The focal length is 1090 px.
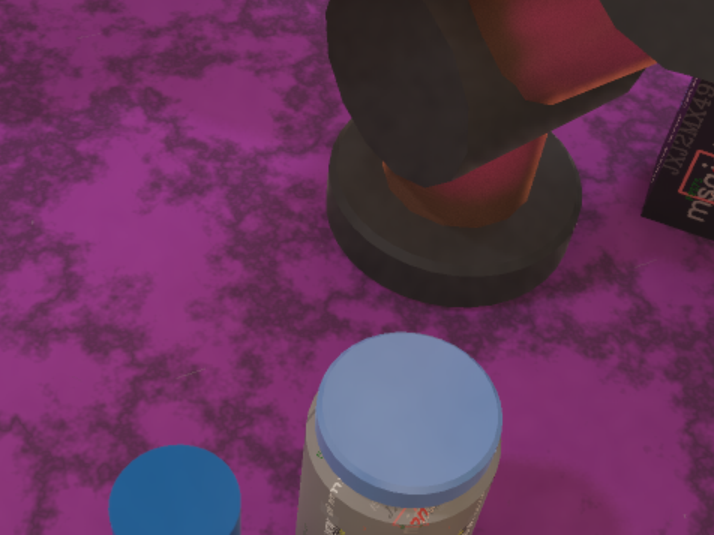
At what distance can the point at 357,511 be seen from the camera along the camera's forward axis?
394 millimetres

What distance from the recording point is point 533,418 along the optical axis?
54.4 centimetres

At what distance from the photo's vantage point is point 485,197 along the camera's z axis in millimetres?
554

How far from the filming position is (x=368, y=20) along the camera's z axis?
0.496m

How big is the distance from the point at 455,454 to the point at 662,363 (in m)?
0.223

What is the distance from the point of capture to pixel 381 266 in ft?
1.875

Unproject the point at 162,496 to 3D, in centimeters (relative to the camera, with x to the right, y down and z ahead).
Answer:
(-4.5, 5.3, 25.3)

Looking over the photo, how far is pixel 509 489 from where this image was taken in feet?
1.703

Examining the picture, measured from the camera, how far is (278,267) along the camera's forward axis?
0.590 m

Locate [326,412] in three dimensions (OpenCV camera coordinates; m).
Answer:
(-0.011, 0.053, 0.395)

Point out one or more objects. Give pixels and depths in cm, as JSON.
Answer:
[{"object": "jar", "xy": [395, 474], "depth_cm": 38.2}]

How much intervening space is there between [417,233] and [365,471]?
0.208 meters

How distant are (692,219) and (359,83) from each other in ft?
0.729

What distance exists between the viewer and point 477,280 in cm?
56.1
